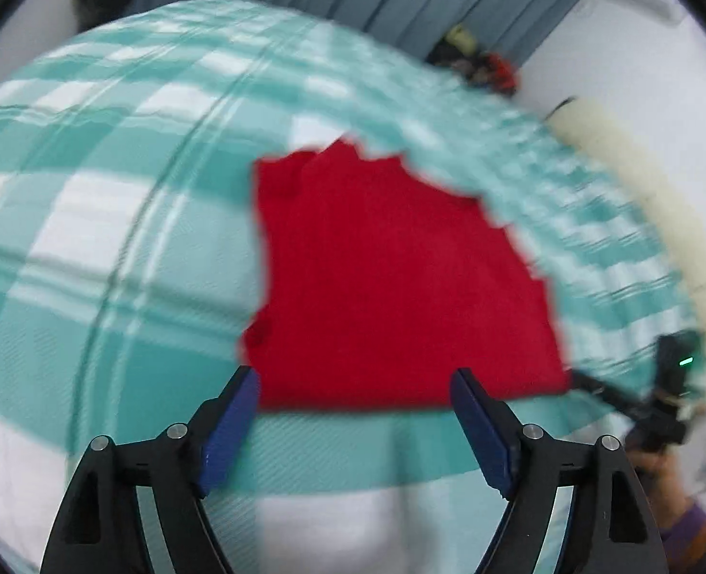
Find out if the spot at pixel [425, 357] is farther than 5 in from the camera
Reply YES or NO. YES
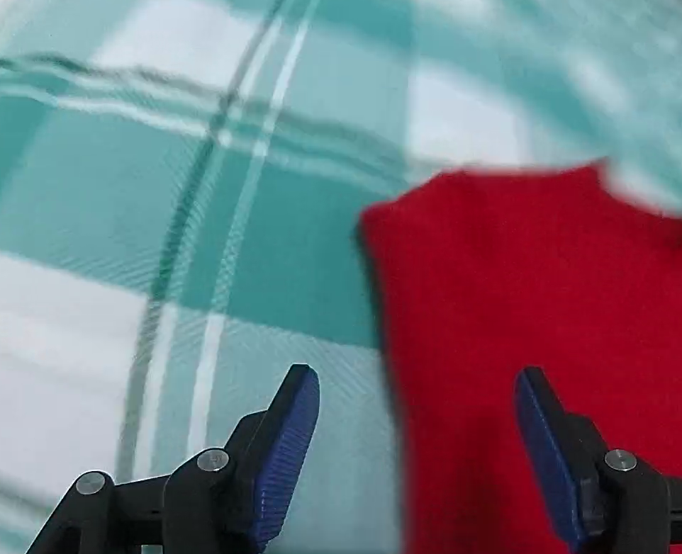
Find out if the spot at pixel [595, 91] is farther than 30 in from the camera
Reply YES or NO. NO
